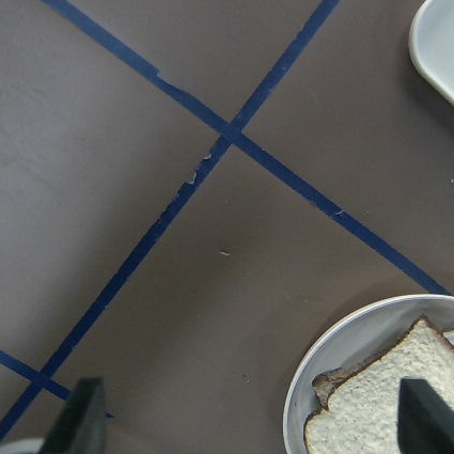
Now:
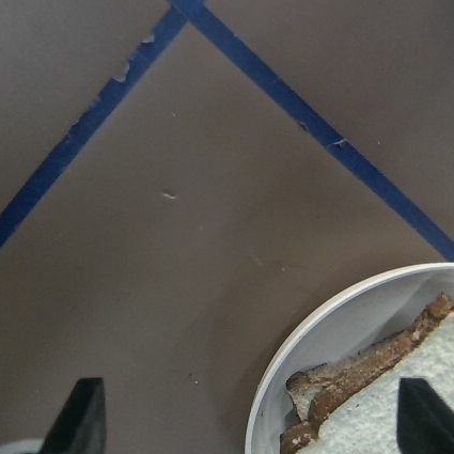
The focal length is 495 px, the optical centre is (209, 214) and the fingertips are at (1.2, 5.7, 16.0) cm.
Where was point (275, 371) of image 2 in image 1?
[302, 370]
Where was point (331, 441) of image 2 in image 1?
[338, 415]
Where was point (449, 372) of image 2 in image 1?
[425, 369]
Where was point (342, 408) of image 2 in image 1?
[345, 386]
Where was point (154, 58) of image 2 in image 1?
[211, 167]
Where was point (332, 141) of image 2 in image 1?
[334, 212]
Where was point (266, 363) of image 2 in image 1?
[296, 366]
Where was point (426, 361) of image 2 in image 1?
[407, 358]
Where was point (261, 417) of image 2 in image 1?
[294, 406]
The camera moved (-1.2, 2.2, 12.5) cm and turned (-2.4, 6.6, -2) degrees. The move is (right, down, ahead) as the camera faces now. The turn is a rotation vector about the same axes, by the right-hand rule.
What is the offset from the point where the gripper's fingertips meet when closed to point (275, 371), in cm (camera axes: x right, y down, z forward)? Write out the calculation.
Same point in image 1: (302, 370)
Lens distortion: small
Without the rotation = (302, 370) rotated by (2.4, -6.6, 2) degrees = (238, 348)
Shift in x = 238 - 275 = -37 px
Pixels from centre = 238 - 209 = 29 px
Depth = (focal length · move right - pixels from centre · move ahead) / shift = (495 · (-1.2) - 29 · 12.5) / (-37) = (-594 - 362.5) / (-37) = -956.5 / (-37) = 25.9 cm
Right of the camera = (x - centre x) · depth / focal length = (275 - 209) · 25.9 / 495 = 3.5 cm
Down from the camera = (y - centre y) · depth / focal length = (371 - 214) · 25.9 / 495 = 8.2 cm
From the fingertips = (right, down, depth) - fingertips = (3.5, 8.2, 25.9) - (1.2, 5.7, 16.0) = (2.3, 2.5, 9.9) cm
Would the fingertips close on that exact spot? no
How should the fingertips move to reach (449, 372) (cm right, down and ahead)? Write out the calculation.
Same point in image 1: (425, 369)
Lens distortion: small
Without the rotation = (425, 369) rotated by (2.4, -6.6, 2) degrees = (353, 347)
Shift in x = 353 - 449 = -96 px
Pixels from centre = 353 - 209 = 144 px
Depth = (focal length · move right - pixels from centre · move ahead) / shift = (495 · (-1.2) - 144 · 12.5) / (-96) = (-594 - 1800) / (-96) = -2394 / (-96) = 24.9 cm
Right of the camera = (x - centre x) · depth / focal length = (449 - 209) · 24.9 / 495 = 12.1 cm
Down from the camera = (y - centre y) · depth / focal length = (372 - 214) · 24.9 / 495 = 7.9 cm
From the fingertips = (right, down, depth) - fingertips = (12.1, 7.9, 24.9) - (1.2, 5.7, 16.0) = (10.9, 2.2, 8.9) cm
Would the fingertips close on that exact spot? no
